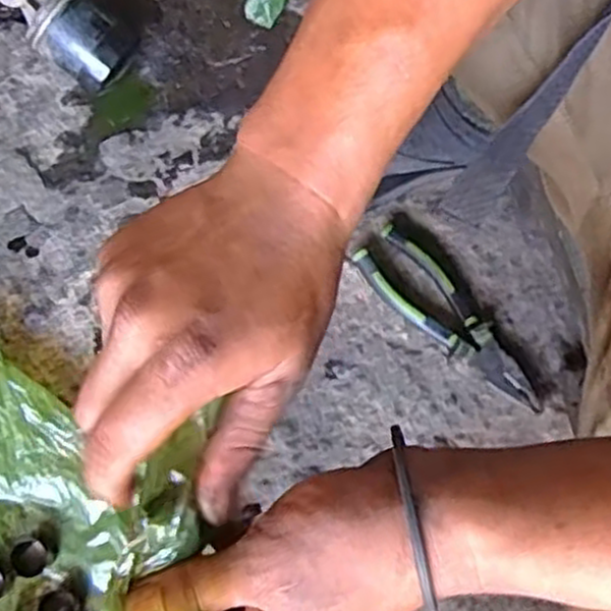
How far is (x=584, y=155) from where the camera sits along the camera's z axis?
39.5 centimetres

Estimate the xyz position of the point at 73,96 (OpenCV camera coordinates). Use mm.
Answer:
(-209, -188, 710)

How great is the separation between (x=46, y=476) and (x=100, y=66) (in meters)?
0.33

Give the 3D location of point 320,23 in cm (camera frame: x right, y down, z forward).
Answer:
(0.6, -10.8, 30.2)

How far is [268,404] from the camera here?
30.4 centimetres

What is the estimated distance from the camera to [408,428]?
648 millimetres

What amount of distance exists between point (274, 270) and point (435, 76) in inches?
3.86

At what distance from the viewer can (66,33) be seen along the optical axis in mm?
650

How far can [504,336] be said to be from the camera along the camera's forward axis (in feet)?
2.19

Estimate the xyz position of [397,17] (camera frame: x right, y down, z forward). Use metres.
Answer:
(0.034, -0.106, 0.291)

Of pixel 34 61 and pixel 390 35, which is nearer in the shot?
pixel 390 35

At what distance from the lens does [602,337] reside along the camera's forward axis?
0.40 metres

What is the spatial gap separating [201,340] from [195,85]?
496 millimetres

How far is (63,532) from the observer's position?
0.62 m

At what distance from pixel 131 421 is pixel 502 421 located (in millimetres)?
444

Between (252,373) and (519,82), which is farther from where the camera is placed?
(519,82)

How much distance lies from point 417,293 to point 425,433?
4.58 inches

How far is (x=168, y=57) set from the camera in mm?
721

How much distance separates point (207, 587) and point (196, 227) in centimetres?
13.0

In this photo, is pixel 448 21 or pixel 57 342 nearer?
pixel 448 21

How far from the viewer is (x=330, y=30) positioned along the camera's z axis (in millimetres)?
298

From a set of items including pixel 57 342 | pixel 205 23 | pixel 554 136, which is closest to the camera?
pixel 554 136

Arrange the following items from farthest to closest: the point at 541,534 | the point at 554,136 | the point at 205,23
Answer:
the point at 205,23, the point at 554,136, the point at 541,534
